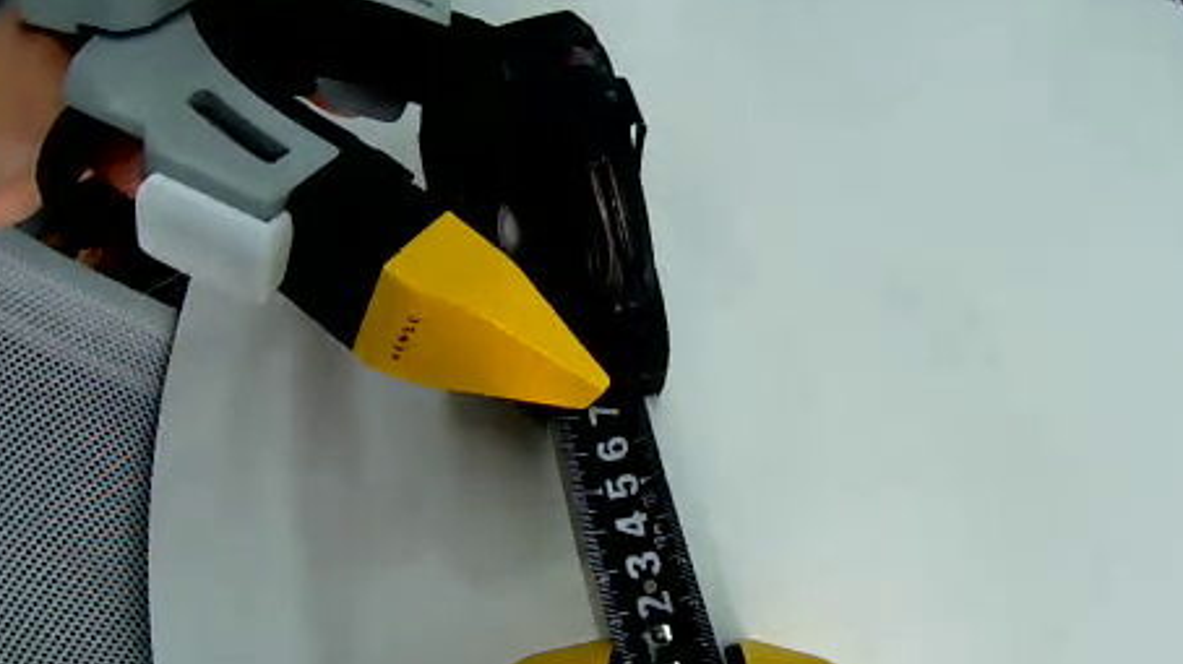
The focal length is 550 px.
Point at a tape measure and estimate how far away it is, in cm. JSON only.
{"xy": [629, 532], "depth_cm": 11.2}
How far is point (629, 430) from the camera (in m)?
0.123
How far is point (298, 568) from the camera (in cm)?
13.9
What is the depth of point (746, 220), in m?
0.183
